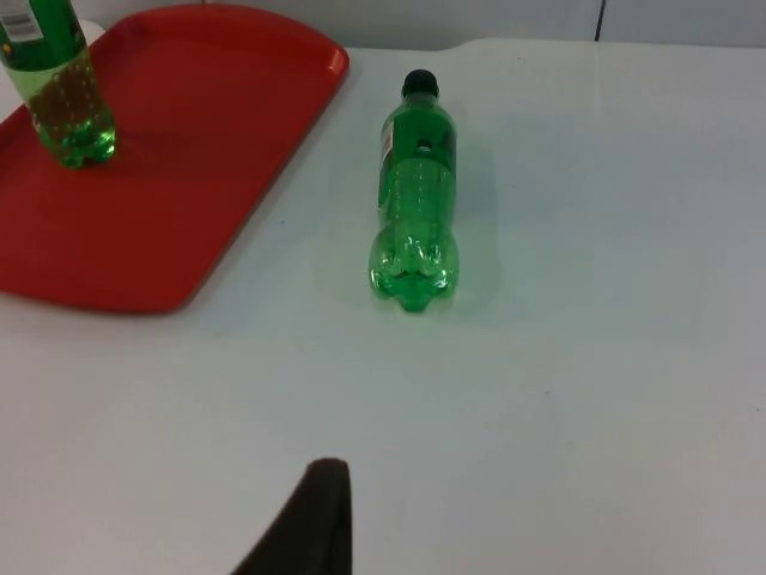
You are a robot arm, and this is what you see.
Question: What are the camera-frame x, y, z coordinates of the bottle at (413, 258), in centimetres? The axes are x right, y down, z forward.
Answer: 2.1, -3.3, 47.5

